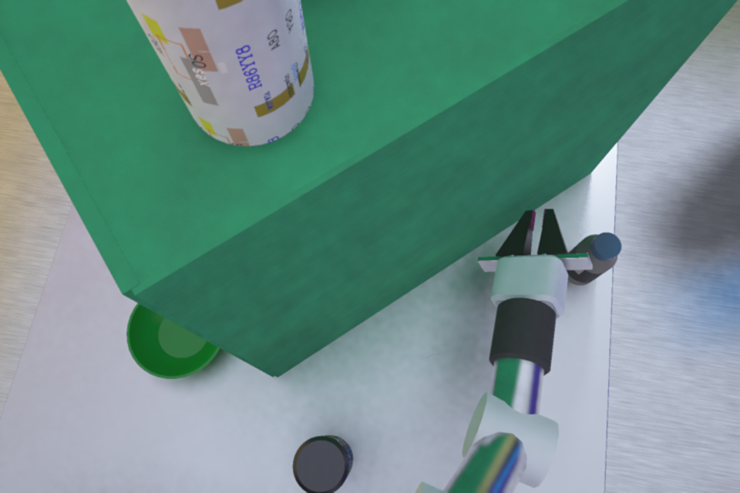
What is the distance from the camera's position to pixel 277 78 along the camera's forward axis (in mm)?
255

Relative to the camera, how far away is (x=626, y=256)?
5.387ft

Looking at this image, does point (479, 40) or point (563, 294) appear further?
point (563, 294)

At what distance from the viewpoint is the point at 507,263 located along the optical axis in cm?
61.9

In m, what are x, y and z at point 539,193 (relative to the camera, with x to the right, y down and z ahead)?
(0.198, -0.062, 0.684)

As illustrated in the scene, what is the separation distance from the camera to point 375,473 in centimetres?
66.9

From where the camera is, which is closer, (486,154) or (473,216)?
(486,154)

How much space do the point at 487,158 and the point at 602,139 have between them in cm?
26.0

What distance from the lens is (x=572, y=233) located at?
755 mm

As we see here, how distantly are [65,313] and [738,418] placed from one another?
1.579m

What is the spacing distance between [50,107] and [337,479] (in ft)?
1.297

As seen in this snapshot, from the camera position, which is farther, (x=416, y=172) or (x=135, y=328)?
(x=135, y=328)

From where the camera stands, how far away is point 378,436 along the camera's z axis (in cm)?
68.1

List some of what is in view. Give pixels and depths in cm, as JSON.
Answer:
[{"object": "can", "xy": [322, 464], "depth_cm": 54.6}]

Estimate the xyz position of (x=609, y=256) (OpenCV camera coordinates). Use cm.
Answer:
(26.3, 1.1, 64.5)

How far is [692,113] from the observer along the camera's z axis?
1.776m

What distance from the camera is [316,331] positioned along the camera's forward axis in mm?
604

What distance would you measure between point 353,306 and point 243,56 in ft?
1.309
